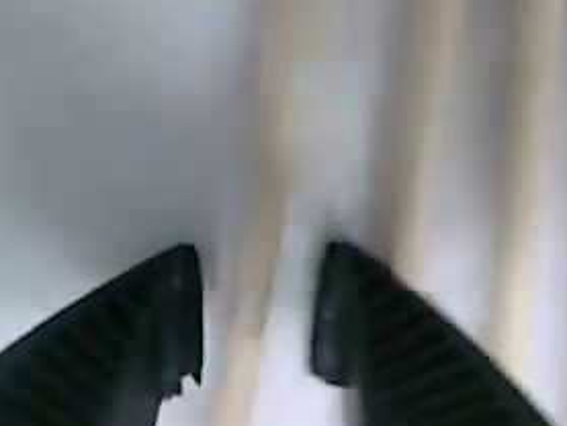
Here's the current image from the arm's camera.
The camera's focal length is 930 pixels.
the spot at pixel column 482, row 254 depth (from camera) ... 14 centimetres
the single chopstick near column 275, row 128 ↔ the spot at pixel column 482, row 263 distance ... 4 centimetres
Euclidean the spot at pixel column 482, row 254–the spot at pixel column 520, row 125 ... 2 centimetres
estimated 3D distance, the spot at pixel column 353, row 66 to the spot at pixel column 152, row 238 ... 4 centimetres
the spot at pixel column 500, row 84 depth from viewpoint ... 13 centimetres
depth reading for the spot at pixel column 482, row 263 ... 14 centimetres
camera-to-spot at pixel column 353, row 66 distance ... 13 centimetres
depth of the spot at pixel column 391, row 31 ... 13 centimetres
